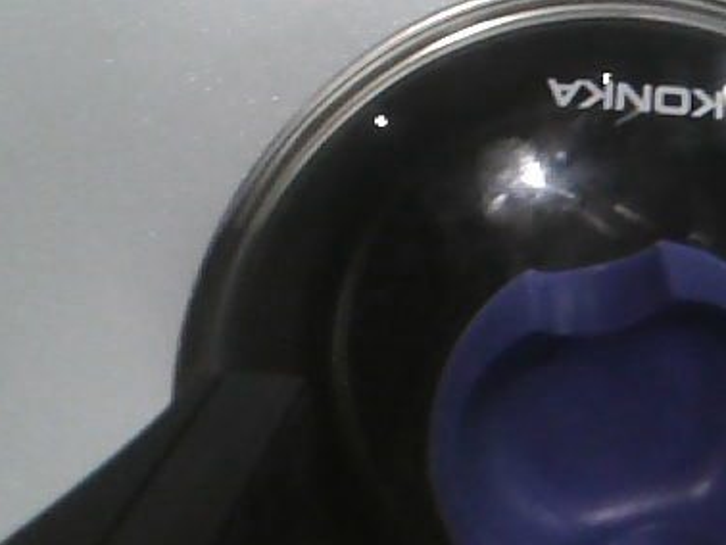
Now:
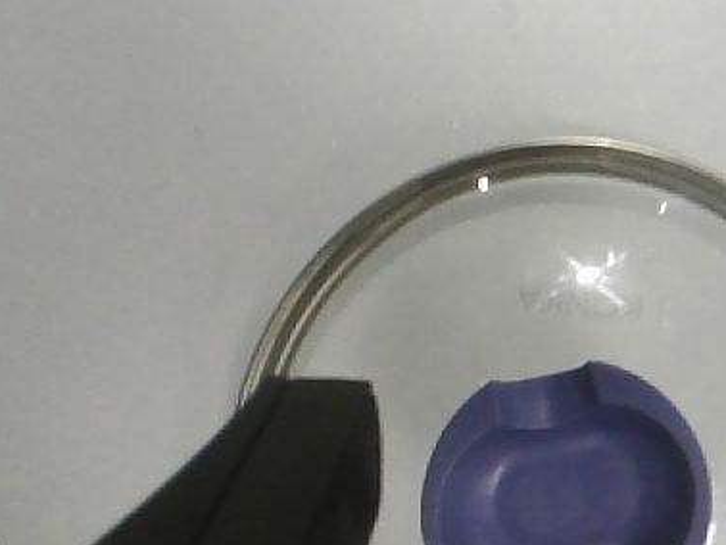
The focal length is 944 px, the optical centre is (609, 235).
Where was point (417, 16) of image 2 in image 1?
out of view
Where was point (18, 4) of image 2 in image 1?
out of view
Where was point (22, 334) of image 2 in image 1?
out of view
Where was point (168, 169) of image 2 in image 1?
out of view
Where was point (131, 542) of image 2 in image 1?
on the gripper
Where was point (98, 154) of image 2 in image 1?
out of view
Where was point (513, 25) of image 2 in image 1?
out of view
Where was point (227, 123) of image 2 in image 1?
out of view
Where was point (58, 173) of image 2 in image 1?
out of view
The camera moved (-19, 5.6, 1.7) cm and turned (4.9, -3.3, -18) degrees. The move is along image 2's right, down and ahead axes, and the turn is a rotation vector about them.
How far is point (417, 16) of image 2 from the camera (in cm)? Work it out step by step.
Same point in image 1: out of view, so can't triangulate
Estimated depth ≈ 25.6 cm
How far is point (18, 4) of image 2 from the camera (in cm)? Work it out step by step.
Same point in image 1: out of view, so can't triangulate
Estimated depth ≈ 25.2 cm
